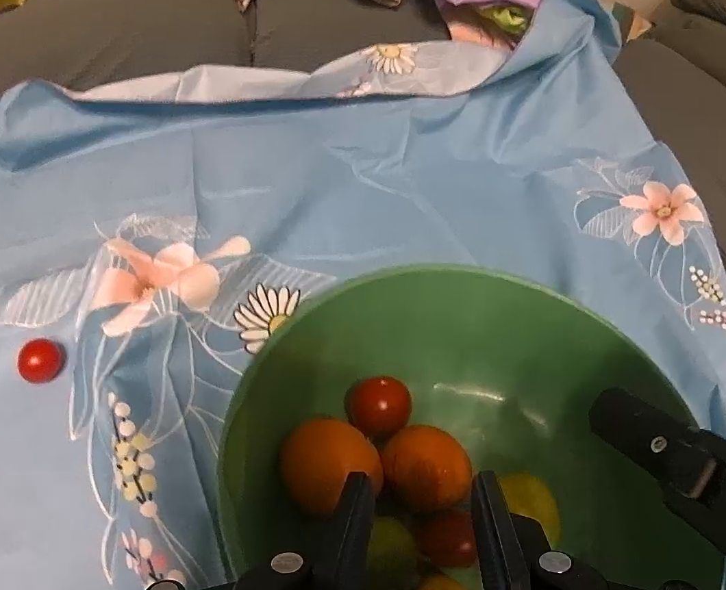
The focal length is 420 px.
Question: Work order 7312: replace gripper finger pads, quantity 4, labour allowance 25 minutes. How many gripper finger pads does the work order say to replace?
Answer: 4 finger pads

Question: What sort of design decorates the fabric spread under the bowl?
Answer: It has a printed design of flowers and leaves, including daisies and pinkish blooms.

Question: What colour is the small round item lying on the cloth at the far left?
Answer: Bright red

Question: In three-dimensional space, how far apart are the green bowl at (431, 271) and the blue floral cloth at (362, 178)? Reply in plain English.
Answer: My estimate is 22.4 centimeters.

Question: How far into the scene is the blue floral cloth at (362, 178), counting from the camera? Reply in plain English.
Answer: Close to 39.4 centimeters.

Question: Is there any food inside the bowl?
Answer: Yes, there are several round fruits in the bowl.

